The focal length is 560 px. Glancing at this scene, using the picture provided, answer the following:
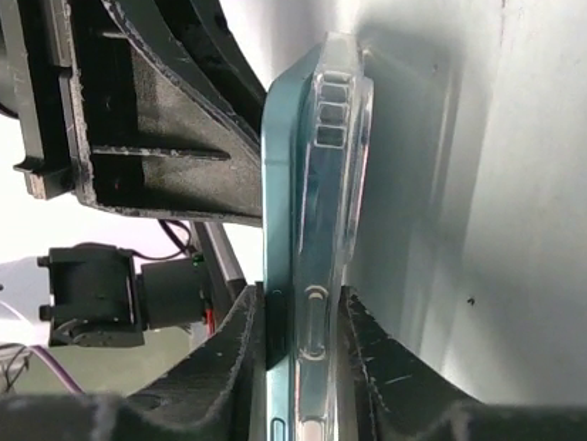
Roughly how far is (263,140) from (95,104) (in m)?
0.097

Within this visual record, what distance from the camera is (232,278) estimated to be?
46.5cm

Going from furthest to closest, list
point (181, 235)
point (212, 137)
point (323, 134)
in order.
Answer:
point (181, 235), point (212, 137), point (323, 134)

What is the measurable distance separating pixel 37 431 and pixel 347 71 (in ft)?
0.337

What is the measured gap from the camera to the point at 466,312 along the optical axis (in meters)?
0.133

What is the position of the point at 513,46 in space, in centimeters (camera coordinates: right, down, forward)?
(4.3, -3.4, 10.7)

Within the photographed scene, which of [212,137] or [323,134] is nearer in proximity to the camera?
[323,134]

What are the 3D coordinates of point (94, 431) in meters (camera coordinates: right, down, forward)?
(-0.012, 0.013, 0.033)

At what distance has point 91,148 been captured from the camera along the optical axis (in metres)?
0.196

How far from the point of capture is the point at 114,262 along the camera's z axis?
0.497 m

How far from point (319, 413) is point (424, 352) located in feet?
0.125

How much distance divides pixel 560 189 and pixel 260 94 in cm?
12.8

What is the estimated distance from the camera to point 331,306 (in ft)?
0.425

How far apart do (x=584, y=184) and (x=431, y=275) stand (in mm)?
59

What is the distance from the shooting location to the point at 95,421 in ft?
0.111

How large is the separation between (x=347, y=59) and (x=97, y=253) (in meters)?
0.414

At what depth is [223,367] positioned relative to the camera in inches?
3.48

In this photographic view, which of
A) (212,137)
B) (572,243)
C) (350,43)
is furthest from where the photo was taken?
(212,137)

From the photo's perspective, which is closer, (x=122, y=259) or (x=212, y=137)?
(x=212, y=137)

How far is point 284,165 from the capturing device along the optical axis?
12.0 cm

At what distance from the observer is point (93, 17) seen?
0.602 ft

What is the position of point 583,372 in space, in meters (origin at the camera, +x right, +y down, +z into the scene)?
(0.052, 0.027, 0.098)

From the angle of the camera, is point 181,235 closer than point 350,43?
No
